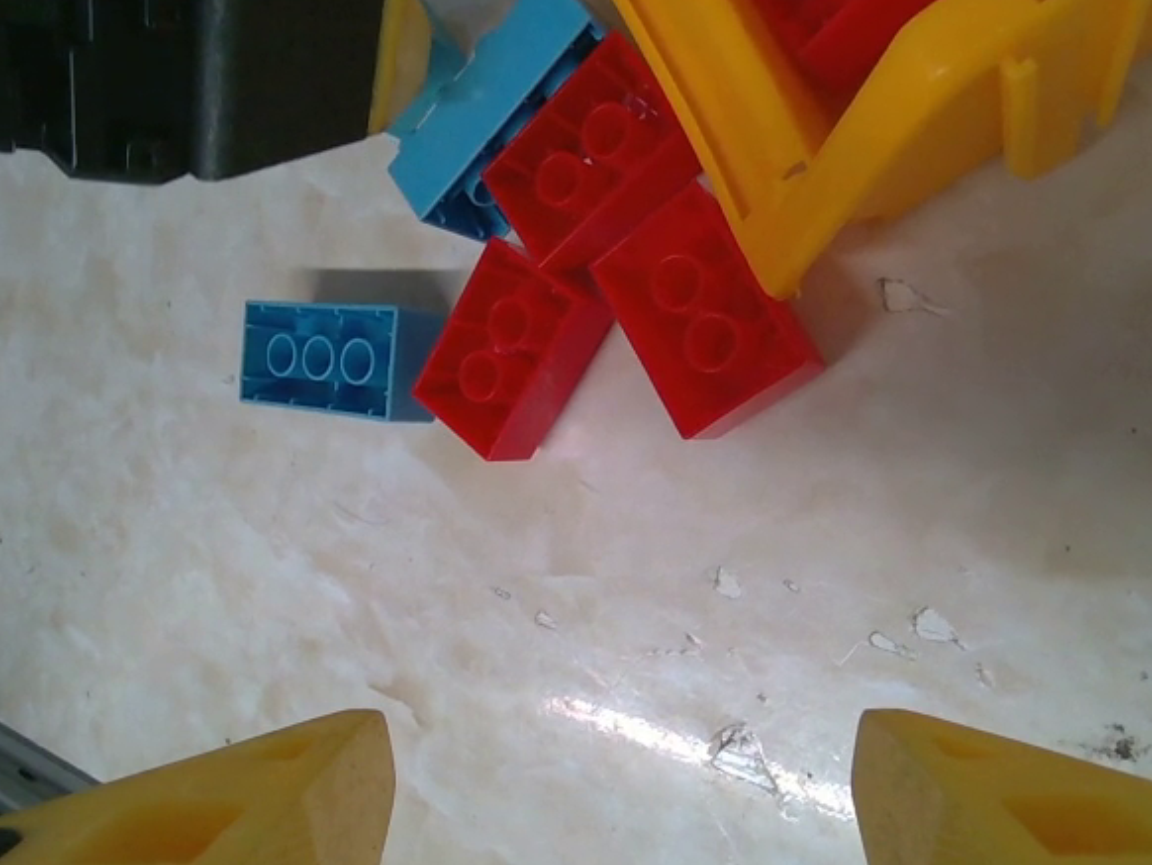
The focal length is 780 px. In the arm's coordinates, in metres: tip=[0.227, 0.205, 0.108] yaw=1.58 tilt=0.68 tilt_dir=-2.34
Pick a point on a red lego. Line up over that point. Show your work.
Red lego: pixel (602, 157)
Where the gripper would land: (831, 608)
Error right in the picture ≈ -0.045 m
Error up in the picture ≈ 0.104 m
Picture right, in the arm's axes = (cos(yaw), sin(yaw)) = (cos(1.58), sin(1.58)) = (-0.009, 1.000)
Picture up, in the arm's axes = (-sin(yaw), cos(yaw)) = (-1.000, -0.009)
Move = error right × picture right + error up × picture up = -0.045 × (-0.009, 1.000) + 0.104 × (-1.000, -0.009) = (-0.104, -0.046) m
New position = tip + move = (0.227, 0.205) + (-0.104, -0.046) = (0.123, 0.159) m
Length of the move = √((-0.104)² + (-0.046)²) = 0.114 m
Already lined up (within 0.02 m)? 0.114 ≥ 0.02, so no
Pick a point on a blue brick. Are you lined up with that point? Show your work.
Blue brick: pixel (325, 357)
Where the gripper would land: (831, 608)
Error right in the picture ≈ -0.143 m
Error up in the picture ≈ 0.064 m
Picture right, in the arm's axes = (cos(yaw), sin(yaw)) = (cos(1.58), sin(1.58)) = (-0.009, 1.000)
Picture up, in the arm's axes = (-sin(yaw), cos(yaw)) = (-1.000, -0.009)
Move = error right × picture right + error up × picture up = -0.143 × (-0.009, 1.000) + 0.064 × (-1.000, -0.009) = (-0.063, -0.144) m
New position = tip + move = (0.227, 0.205) + (-0.063, -0.144) = (0.164, 0.061) m
Length of the move = √((-0.063)² + (-0.144)²) = 0.157 m
Lined up (within 0.02 m)? 0.157 ≥ 0.02, so no
